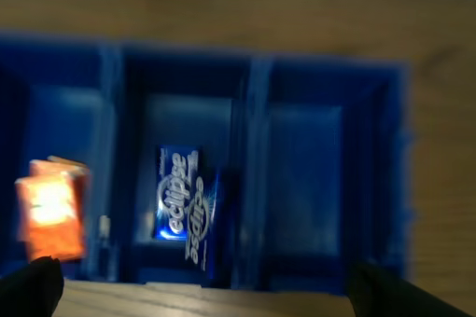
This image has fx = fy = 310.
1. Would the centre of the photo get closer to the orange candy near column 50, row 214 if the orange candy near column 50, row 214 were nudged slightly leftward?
No.
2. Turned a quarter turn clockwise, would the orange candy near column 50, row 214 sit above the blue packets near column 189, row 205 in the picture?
Yes.
